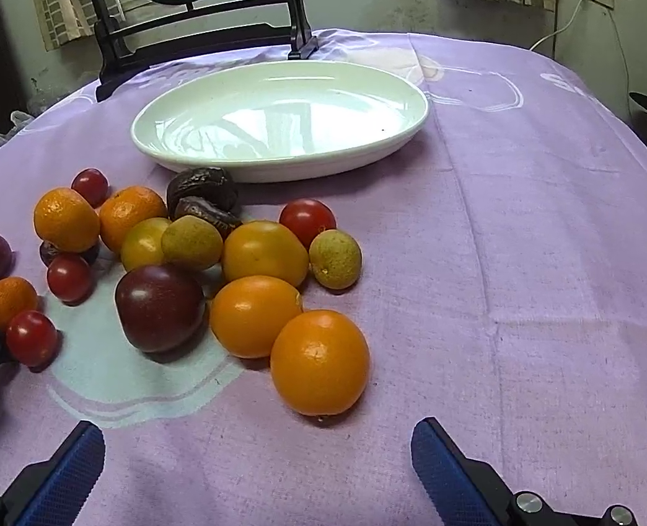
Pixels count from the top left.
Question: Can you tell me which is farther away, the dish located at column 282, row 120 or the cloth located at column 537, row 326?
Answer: the dish

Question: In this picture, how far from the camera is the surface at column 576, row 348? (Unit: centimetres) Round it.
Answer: 15 centimetres

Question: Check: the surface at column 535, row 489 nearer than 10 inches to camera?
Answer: yes

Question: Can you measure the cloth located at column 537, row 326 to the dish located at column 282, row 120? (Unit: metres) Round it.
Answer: 0.27 metres

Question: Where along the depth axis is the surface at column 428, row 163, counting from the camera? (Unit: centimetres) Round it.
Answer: 27 centimetres

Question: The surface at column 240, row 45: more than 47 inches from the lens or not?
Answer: no

